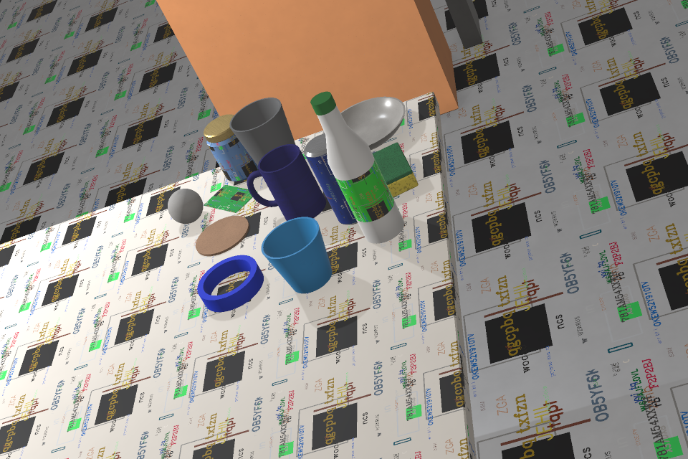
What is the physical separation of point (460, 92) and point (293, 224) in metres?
1.579

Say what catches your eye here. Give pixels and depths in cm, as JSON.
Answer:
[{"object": "mug", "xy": [289, 183], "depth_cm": 178.3}]

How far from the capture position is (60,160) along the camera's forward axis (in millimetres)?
3858

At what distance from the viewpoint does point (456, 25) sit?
130.57 inches

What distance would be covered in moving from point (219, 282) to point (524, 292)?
0.873 metres

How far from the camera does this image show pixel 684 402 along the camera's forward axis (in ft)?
6.810

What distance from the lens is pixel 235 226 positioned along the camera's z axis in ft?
6.191

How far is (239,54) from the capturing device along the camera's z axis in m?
3.039

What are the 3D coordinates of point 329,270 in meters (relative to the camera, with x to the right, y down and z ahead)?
(-0.020, 0.057, 1.681)

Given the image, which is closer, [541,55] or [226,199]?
[226,199]

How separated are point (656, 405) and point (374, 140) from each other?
2.249 ft

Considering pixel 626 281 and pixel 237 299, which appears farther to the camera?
pixel 626 281

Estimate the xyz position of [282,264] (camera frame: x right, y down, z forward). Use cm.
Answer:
(-8.3, 4.7, 163.9)

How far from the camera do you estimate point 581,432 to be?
6.942 feet

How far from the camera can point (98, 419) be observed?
64.79 inches

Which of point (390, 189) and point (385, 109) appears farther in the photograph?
point (385, 109)

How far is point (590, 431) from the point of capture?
6.921 feet

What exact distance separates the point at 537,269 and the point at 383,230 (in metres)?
0.889
